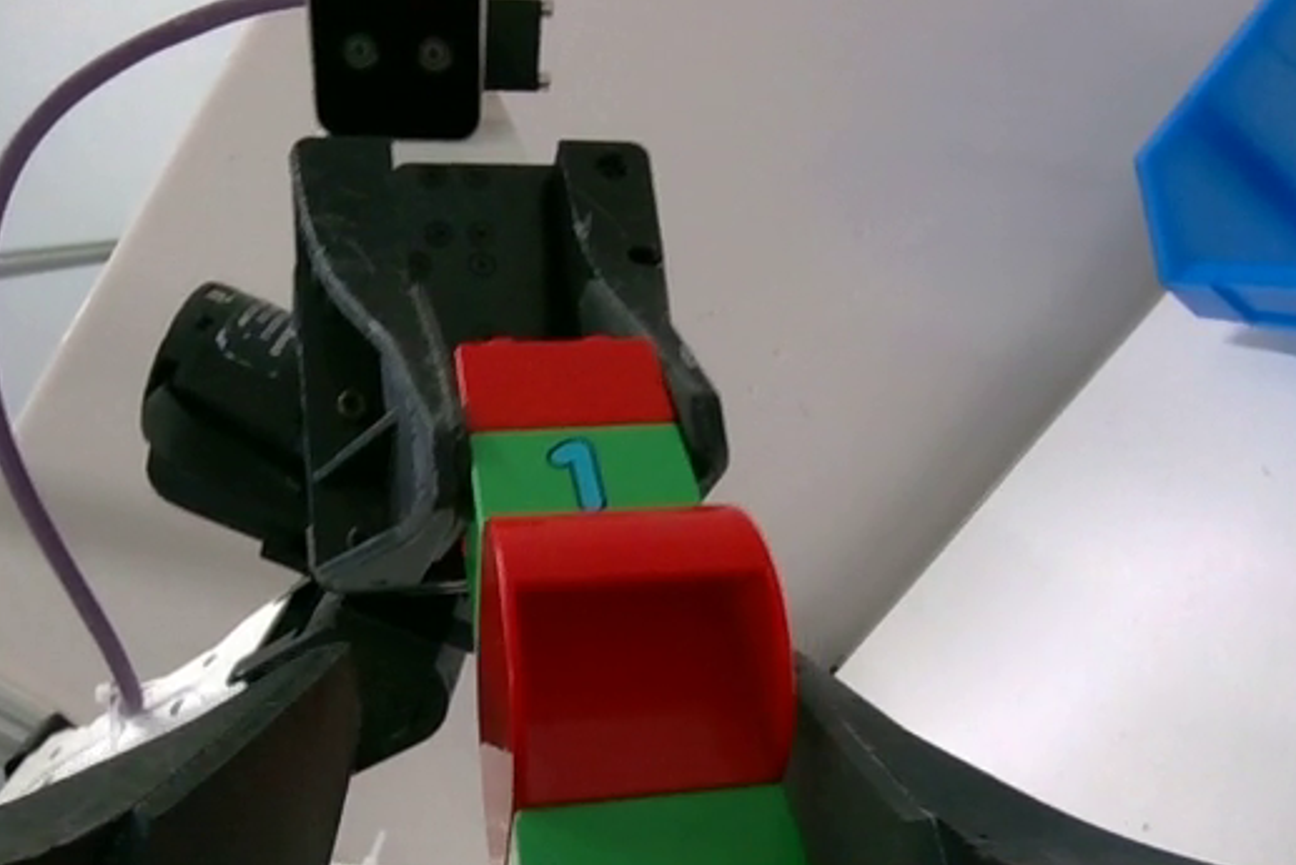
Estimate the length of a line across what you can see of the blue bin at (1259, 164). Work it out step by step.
Physical span ≈ 15.1 cm
Opposite edges: (1255, 13), (1255, 324)
Span in pixels = 324 - 13 = 311 px
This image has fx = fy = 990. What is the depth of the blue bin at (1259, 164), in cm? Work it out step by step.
Depth = focal length * physical span / span in pixels = 990 * 15.1 / 311 = 48.1 cm
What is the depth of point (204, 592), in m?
0.668
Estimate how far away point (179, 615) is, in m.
0.672
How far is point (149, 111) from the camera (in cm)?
169.1
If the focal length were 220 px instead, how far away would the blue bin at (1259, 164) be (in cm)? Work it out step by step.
Depth = focal length * physical span / span in pixels = 220 * 15.1 / 311 = 10.7 cm
